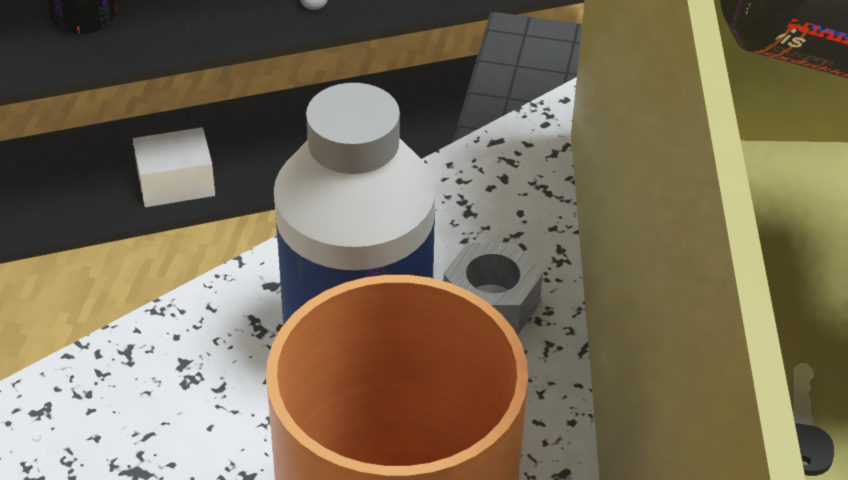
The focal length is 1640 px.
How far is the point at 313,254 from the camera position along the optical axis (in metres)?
0.542

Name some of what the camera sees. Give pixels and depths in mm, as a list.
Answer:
- nut (502, 273): 623 mm

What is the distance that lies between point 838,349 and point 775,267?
0.148 feet

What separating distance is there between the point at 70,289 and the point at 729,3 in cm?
130.6

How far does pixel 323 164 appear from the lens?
53.0cm

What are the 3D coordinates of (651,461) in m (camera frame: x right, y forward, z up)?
(0.061, 0.442, -0.060)

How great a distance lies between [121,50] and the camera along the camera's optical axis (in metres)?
1.666

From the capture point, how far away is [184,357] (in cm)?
60.1

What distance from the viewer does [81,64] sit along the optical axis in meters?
1.650

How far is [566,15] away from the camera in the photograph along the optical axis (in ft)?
6.845

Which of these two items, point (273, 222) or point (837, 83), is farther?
point (273, 222)

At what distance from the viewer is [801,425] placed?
0.575 metres

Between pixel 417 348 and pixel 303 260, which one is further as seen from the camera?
pixel 303 260

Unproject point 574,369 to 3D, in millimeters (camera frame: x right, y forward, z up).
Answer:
(55, 600, -47)

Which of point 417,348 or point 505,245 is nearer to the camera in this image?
point 417,348

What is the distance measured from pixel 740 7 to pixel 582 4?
1604 mm

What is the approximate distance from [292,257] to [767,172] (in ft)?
0.732

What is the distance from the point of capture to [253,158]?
1872mm
